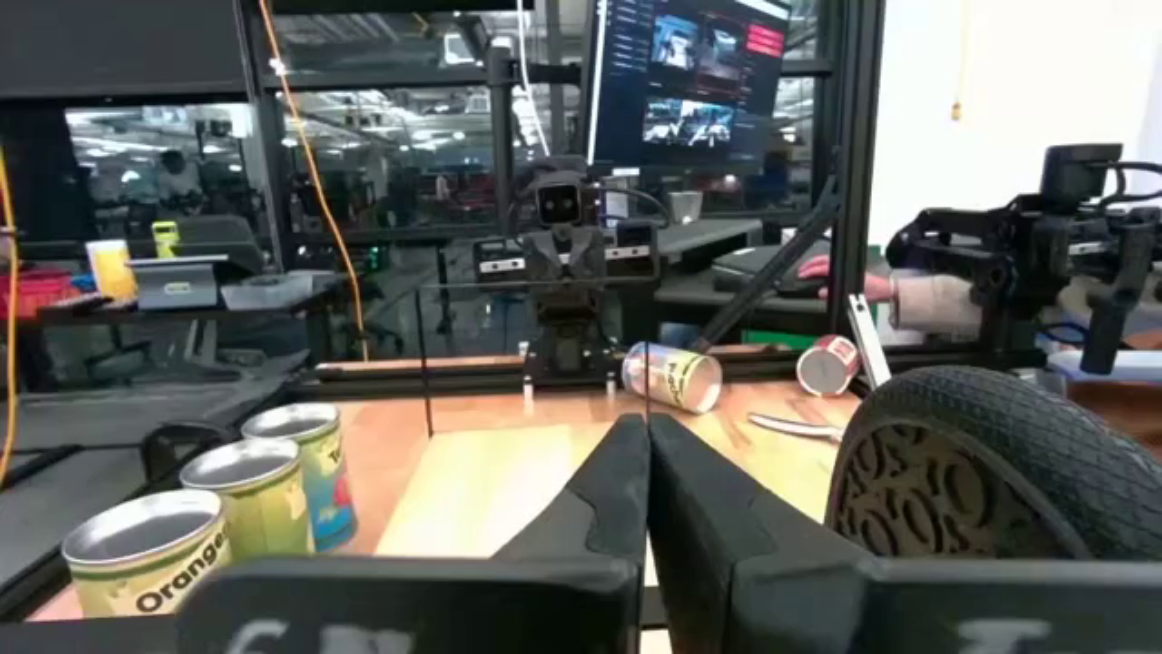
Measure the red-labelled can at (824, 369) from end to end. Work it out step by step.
Real size ≈ 7.9 cm
Edge pixels: (805, 390), (851, 343)
Size in the image = sqrt((851 - 805)^2 + (390 - 343)^2) = 66 px
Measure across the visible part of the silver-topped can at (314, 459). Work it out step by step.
Real size ≈ 10.7 cm
Edge pixels: (281, 408), (355, 522)
Size in the image = sqrt((355 - 281)^2 + (522 - 408)^2) = 136 px
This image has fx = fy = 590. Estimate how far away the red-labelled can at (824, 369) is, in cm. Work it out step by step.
Distance = focal length * real size / size in the image = 590 * 7.9 / 66 = 70.6 cm
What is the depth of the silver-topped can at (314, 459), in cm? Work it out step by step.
Distance = focal length * real size / size in the image = 590 * 10.7 / 136 = 46.4 cm
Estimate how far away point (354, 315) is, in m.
2.68
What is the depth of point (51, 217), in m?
3.28
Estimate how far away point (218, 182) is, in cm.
341.5
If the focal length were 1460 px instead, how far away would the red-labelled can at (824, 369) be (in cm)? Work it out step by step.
Distance = focal length * real size / size in the image = 1460 * 7.9 / 66 = 174.8 cm
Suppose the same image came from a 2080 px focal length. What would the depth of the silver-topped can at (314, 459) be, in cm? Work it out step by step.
Distance = focal length * real size / size in the image = 2080 * 10.7 / 136 = 163.6 cm
